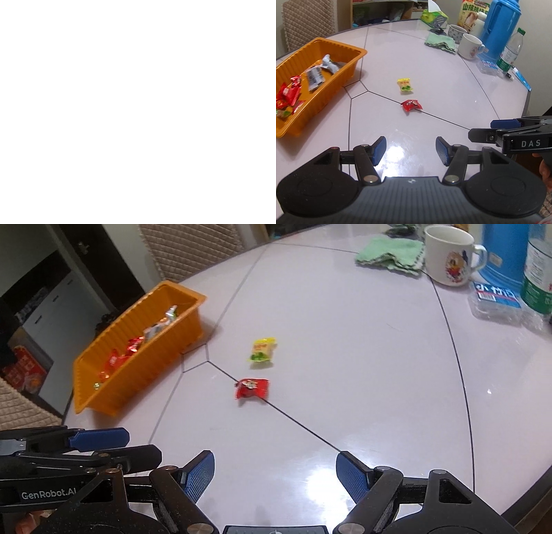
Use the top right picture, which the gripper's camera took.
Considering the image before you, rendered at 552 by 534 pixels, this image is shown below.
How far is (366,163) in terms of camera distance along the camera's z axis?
75 mm

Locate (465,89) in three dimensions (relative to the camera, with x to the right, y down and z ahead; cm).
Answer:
(14.9, -6.3, 38.0)

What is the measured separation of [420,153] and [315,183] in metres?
0.214

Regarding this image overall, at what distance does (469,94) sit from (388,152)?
27.2cm

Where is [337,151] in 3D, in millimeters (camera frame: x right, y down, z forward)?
(-53, 28, 83)

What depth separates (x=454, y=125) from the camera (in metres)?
0.301

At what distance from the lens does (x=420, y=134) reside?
0.892ft

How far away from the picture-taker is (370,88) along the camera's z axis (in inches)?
12.38

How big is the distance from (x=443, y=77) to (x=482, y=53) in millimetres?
293

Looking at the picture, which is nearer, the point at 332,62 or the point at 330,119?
the point at 330,119

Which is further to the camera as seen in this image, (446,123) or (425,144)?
(446,123)

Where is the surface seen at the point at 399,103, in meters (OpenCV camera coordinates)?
(-0.033, -0.019, 0.306)

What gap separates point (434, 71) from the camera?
1.311 feet

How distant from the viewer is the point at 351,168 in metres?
0.205

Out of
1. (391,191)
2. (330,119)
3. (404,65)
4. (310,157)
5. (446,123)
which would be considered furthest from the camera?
(404,65)

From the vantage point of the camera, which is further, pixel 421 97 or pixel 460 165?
pixel 421 97

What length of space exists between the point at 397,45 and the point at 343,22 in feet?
2.810

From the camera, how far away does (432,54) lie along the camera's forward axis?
18.16 inches

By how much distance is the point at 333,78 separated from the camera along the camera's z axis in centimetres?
22.4

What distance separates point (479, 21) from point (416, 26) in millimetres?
321

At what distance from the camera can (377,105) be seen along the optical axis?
0.291 metres

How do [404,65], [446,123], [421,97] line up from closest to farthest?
1. [446,123]
2. [421,97]
3. [404,65]

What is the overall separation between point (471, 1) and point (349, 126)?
2.521ft
